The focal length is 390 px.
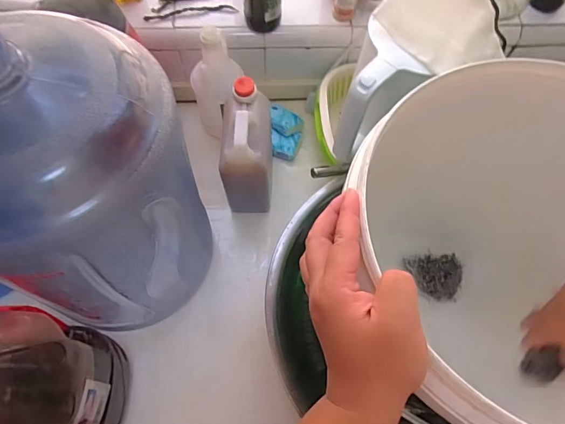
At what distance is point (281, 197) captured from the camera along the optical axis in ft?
2.353

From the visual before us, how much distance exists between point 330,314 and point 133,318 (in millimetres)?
392

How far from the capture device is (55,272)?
0.364m

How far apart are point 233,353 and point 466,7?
569 millimetres

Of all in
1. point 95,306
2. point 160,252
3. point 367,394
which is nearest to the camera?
point 367,394

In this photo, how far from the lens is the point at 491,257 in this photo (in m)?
0.585

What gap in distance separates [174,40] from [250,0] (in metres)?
0.153

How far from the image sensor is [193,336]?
0.593 m

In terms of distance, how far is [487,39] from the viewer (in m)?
0.508

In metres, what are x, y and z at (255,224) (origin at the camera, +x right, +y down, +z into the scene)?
(-0.048, 0.022, 0.692)

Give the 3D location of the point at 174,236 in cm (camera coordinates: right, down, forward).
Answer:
(-12.4, 2.8, 45.2)

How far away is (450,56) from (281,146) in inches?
12.97

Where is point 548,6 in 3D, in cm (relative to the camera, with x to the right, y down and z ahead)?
(47.3, -36.5, 70.2)

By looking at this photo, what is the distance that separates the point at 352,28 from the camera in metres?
0.692

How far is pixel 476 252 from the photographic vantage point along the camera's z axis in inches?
23.48

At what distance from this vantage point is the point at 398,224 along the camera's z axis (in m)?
0.637

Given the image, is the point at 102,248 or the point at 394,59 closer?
the point at 102,248

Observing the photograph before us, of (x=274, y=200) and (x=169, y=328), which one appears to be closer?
(x=169, y=328)

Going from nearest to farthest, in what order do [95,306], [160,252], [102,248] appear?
1. [102,248]
2. [160,252]
3. [95,306]

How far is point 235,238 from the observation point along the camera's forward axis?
0.678 m

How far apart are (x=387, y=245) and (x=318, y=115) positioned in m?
0.250

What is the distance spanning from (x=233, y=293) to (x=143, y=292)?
18.2 cm

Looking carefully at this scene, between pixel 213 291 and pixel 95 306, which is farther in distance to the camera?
pixel 213 291
